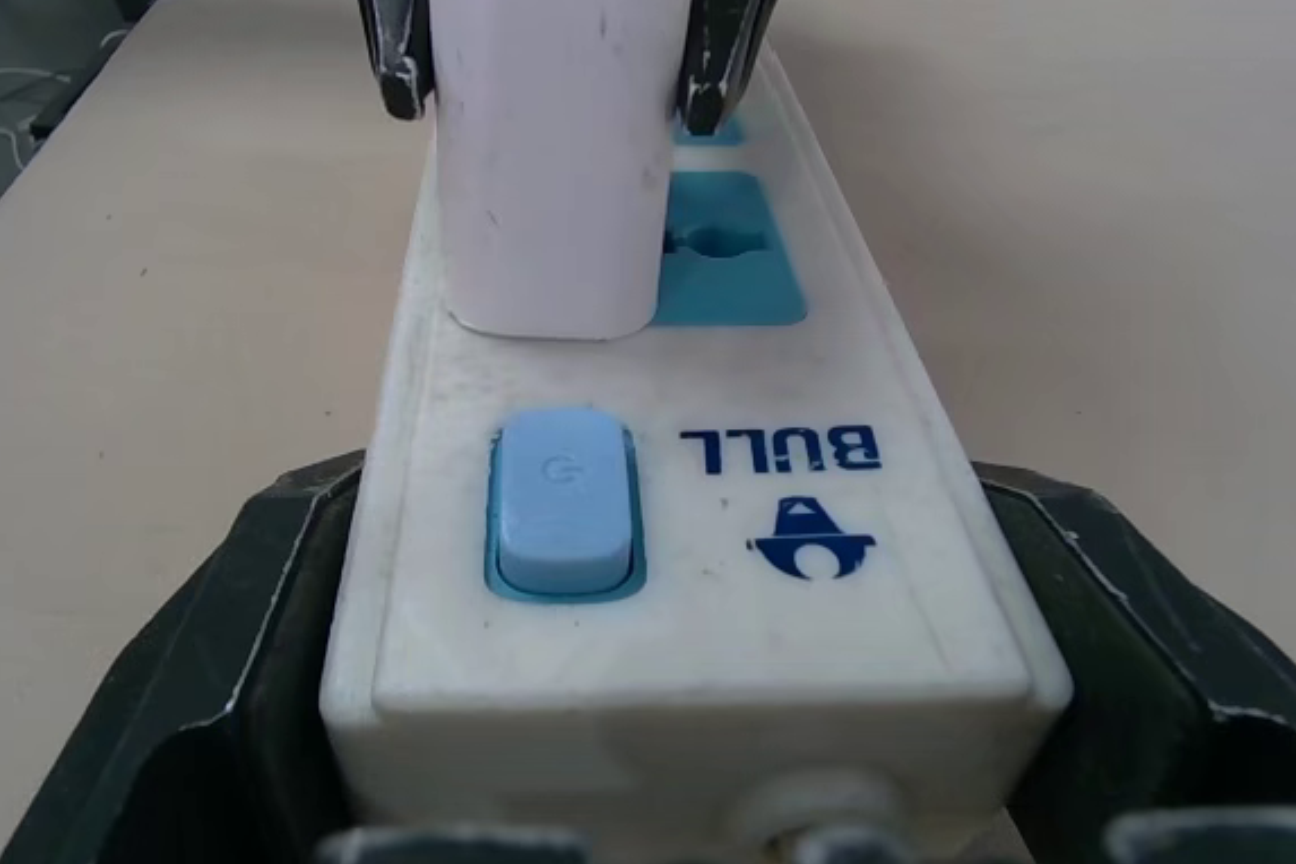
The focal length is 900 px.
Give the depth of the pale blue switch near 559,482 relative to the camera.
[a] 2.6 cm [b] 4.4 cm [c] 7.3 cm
[c] 7.3 cm
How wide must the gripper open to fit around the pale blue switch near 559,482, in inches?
0.4 in.
